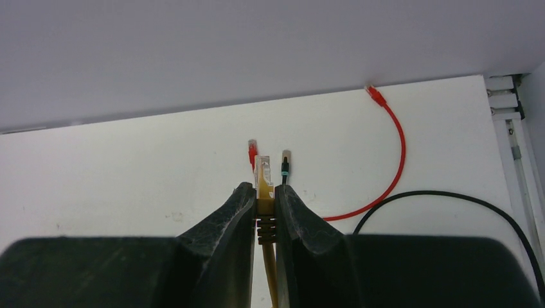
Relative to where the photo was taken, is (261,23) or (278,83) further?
(278,83)

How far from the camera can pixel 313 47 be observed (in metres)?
0.363

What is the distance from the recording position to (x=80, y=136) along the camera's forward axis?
2.055 feet

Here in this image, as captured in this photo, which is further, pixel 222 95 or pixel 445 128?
pixel 222 95

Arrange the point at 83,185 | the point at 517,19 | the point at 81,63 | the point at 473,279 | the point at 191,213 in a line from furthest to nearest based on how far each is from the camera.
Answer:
the point at 83,185
the point at 191,213
the point at 81,63
the point at 517,19
the point at 473,279

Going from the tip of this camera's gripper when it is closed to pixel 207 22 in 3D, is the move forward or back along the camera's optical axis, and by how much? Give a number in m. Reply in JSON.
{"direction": "forward", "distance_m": 0.171}

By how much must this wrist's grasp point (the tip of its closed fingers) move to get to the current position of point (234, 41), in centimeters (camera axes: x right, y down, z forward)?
(-4.2, -16.1, 20.4)

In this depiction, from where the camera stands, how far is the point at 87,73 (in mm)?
432

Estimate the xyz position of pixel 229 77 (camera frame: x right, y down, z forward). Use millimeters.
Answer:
(-64, -120, 442)

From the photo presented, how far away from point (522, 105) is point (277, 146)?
1.227 ft

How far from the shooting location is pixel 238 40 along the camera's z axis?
35.1 cm

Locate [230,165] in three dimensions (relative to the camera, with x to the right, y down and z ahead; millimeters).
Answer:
(-71, 22, 498)

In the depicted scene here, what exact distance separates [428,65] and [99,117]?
2.130ft

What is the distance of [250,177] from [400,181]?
0.238 meters

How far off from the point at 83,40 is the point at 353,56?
0.355 meters

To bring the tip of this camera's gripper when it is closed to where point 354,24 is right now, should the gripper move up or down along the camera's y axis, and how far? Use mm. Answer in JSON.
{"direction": "up", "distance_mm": 167}

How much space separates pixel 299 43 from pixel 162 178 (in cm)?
35.6

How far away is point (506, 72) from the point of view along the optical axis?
0.410m

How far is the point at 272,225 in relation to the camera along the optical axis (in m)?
0.127

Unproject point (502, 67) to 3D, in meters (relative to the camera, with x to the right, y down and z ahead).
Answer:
(0.337, -0.125, 0.401)

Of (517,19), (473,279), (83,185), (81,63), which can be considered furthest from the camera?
(83,185)

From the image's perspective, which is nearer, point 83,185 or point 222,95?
point 222,95

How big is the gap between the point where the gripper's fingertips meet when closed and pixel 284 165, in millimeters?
308

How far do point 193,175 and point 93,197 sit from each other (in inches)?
9.21

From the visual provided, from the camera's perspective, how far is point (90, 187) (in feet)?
1.898

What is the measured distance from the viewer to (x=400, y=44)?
354 mm

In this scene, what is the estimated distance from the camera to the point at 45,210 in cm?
59.7
